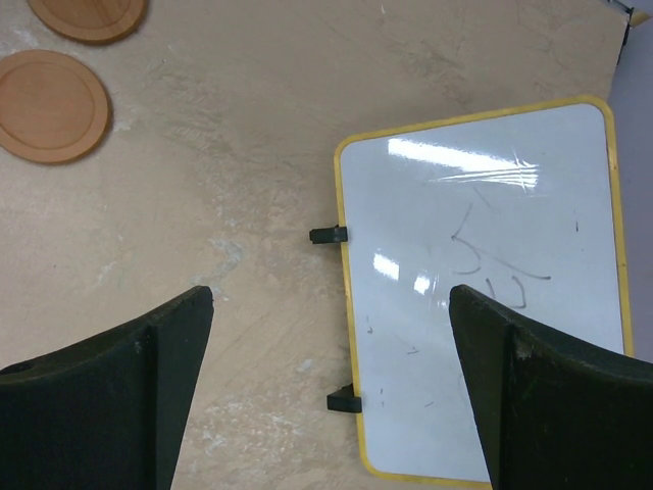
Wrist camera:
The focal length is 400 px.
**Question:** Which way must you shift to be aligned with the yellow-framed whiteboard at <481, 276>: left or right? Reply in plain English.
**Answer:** Aligning the TCP with the yellow-framed whiteboard at <481, 276> requires a shift to the right.

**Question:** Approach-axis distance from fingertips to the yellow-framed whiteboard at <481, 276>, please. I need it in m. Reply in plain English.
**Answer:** To be level with the yellow-framed whiteboard at <481, 276>, the gripper must still advance 0.101 meters.

